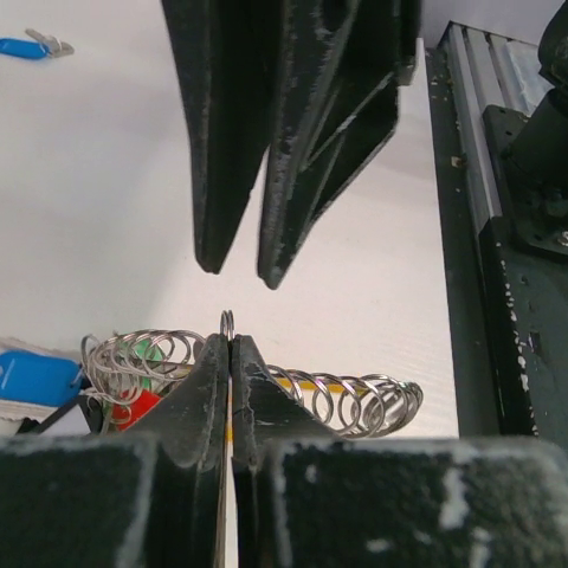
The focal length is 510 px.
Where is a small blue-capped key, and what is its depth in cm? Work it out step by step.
Pixel: (26, 378)
Edge pixels: (28, 403), (37, 354)
Apparent size = sqrt((37 - 28)^2 + (403 - 354)^2) = 50 px
True size: about 2.2 cm
Depth = focal length * true size / apparent size = 510 * 2.2 / 50 = 22.4 cm
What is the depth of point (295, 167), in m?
0.15
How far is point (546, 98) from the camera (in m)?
0.38
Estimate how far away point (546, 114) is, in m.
0.37
